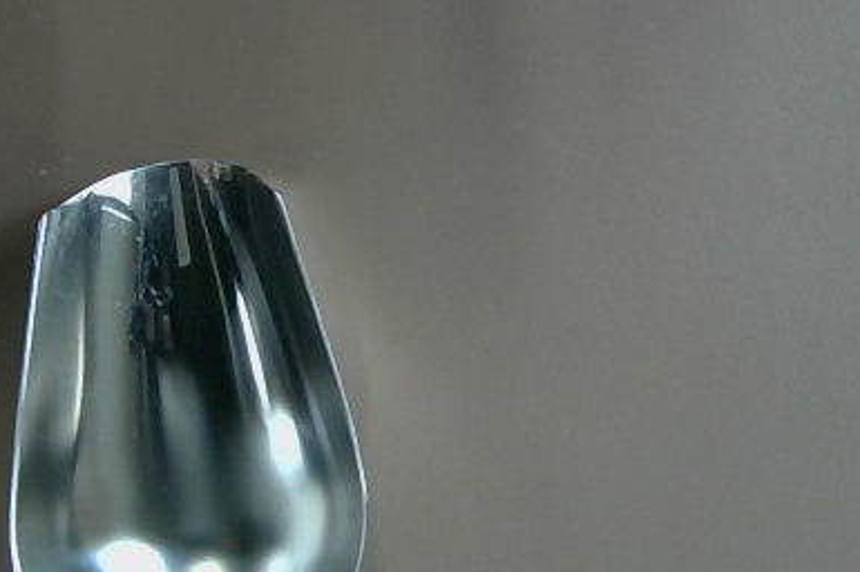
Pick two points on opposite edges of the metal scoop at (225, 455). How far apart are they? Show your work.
Physical size ≈ 9.5 cm
Edge pixels: (14, 455), (360, 455)
Size in the image = 360 - 14 = 346 px
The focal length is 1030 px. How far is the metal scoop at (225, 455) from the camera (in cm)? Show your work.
Distance from the camera = focal length × physical size / size in the image = 1030 × 9.5 / 346 = 28.3 cm
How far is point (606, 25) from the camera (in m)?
0.308
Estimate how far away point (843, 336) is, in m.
0.312
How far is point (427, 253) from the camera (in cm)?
31.3
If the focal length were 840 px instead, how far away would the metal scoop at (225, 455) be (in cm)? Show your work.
Distance from the camera = focal length × physical size / size in the image = 840 × 9.5 / 346 = 23.1 cm
